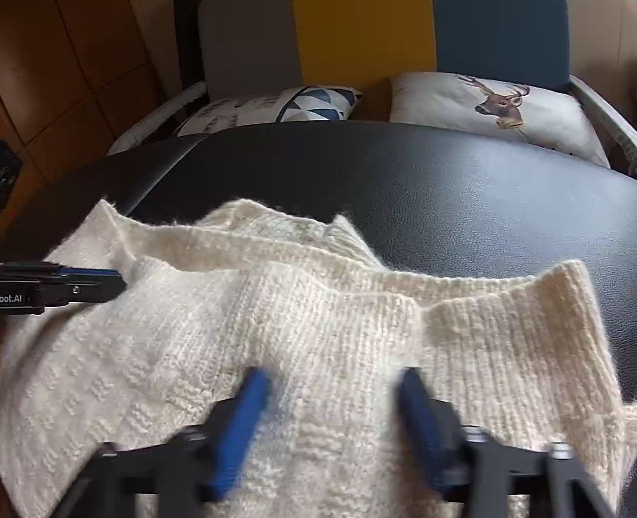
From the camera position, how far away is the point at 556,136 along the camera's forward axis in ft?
1.570

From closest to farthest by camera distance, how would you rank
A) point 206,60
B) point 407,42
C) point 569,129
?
1. point 569,129
2. point 407,42
3. point 206,60

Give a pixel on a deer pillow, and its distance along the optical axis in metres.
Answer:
(491, 105), 0.555 metres

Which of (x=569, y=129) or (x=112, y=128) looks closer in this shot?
(x=569, y=129)

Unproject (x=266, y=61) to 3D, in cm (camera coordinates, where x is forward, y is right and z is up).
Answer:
(79.2, -16.0, 60.2)

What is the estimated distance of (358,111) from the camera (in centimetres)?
79.7

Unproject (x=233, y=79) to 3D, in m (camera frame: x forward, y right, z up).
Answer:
(0.860, -0.277, 0.586)

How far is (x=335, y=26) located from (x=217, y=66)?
418 millimetres

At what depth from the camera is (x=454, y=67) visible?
0.627 m

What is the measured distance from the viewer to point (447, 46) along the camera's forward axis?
0.600m

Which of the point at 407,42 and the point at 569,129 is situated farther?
the point at 407,42

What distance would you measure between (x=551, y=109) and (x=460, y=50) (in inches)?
10.56

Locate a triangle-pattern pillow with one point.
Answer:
(280, 106)

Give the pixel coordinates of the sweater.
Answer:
(331,341)

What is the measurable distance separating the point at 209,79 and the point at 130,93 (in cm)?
45.1

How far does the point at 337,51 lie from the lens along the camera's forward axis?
0.710 meters

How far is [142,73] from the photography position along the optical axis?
101.7cm

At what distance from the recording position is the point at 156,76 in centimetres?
108.2

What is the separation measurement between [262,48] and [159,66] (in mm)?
654

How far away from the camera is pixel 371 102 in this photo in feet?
2.533
